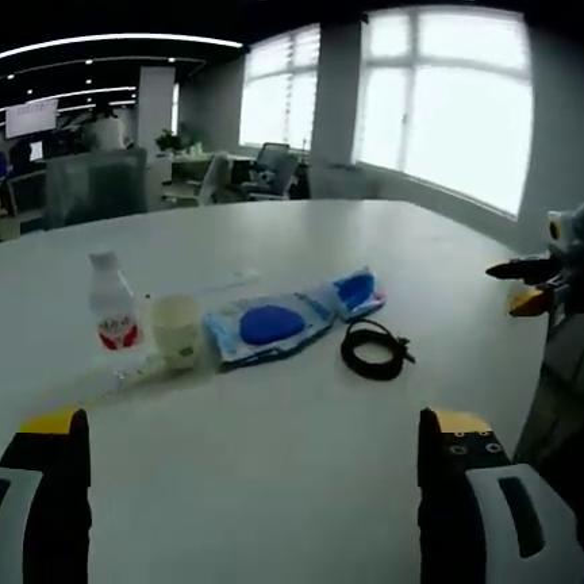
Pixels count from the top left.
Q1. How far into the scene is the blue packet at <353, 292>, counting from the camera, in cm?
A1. 50.5 centimetres from the camera.

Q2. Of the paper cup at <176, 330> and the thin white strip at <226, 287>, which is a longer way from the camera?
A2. The thin white strip is more distant.

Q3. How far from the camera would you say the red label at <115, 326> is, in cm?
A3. 28.5 centimetres from the camera.

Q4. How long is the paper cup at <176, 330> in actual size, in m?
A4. around 0.095 metres

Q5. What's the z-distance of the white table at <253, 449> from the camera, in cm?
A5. About 26.4 centimetres.

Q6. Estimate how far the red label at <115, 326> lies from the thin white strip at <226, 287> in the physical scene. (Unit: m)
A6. They're about 0.265 metres apart.

